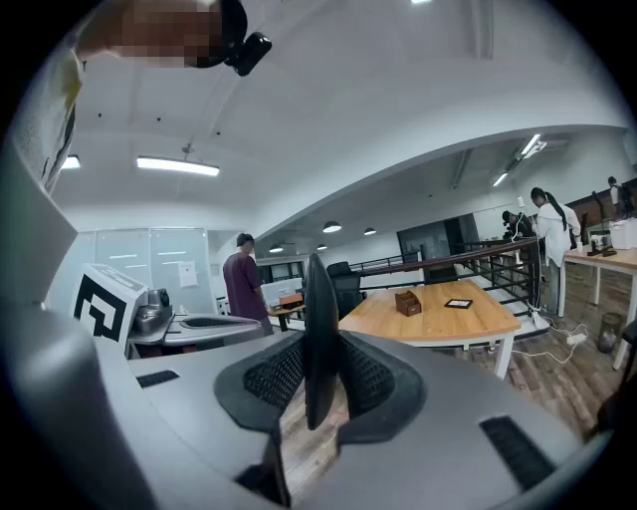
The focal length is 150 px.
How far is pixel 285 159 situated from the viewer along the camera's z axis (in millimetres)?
2843

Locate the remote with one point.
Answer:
(318, 340)

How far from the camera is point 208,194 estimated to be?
9.453ft

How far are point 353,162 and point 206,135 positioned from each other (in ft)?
8.85

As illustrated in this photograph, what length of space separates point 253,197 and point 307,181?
1.99 meters

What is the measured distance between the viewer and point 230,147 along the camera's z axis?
7.660 ft

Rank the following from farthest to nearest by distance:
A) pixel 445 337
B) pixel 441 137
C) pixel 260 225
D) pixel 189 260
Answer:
pixel 260 225 → pixel 189 260 → pixel 441 137 → pixel 445 337

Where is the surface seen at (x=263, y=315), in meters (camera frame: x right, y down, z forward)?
(-0.610, 0.635, 1.488)

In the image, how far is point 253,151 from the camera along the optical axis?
2.58 meters

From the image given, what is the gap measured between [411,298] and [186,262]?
3602 mm

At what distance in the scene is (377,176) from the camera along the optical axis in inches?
71.10

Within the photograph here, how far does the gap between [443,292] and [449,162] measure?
183.01 inches

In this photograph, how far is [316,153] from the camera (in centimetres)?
234.9

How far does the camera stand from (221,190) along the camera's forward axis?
10.178ft

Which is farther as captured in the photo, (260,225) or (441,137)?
(260,225)

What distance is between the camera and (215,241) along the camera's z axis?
3.24 m

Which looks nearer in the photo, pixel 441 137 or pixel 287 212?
pixel 441 137

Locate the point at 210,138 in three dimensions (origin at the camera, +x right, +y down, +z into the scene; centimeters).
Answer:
(-204.3, -217.2, 200.1)
